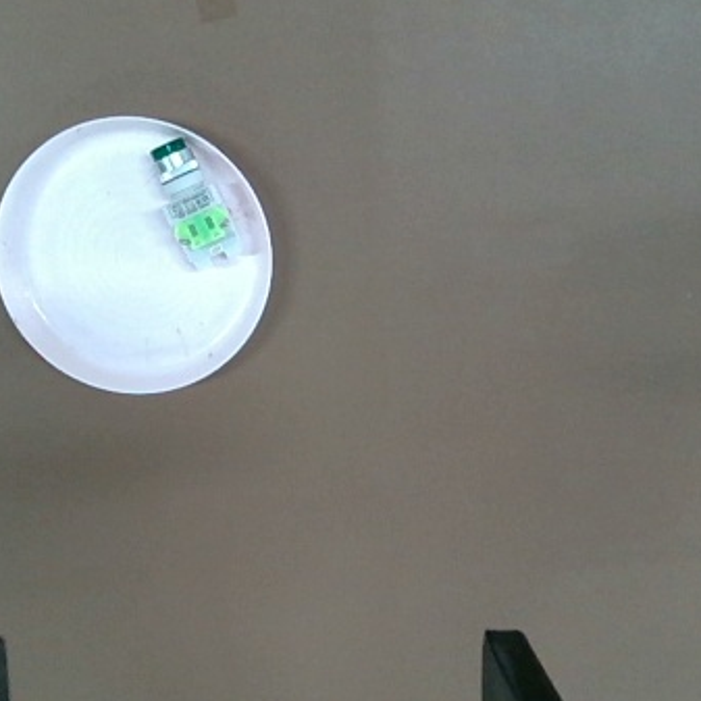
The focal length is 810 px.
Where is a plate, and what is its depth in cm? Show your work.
Pixel: (102, 294)
Edges: (133, 117), (133, 392)
Span in pixels = 392 − 117 = 275 px
Real span ≈ 18.5 cm
Distance from the camera = focal length × real span ÷ span in pixels = 810 × 18.5 ÷ 275 = 54.5 cm
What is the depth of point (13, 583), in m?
0.610
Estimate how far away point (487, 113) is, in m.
0.529
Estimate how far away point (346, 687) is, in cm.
63.4
